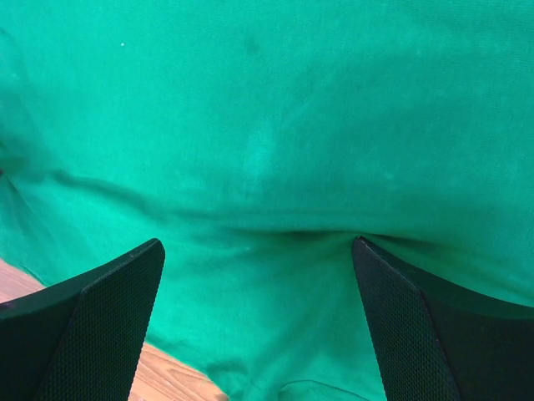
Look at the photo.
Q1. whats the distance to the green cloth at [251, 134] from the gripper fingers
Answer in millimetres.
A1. 56

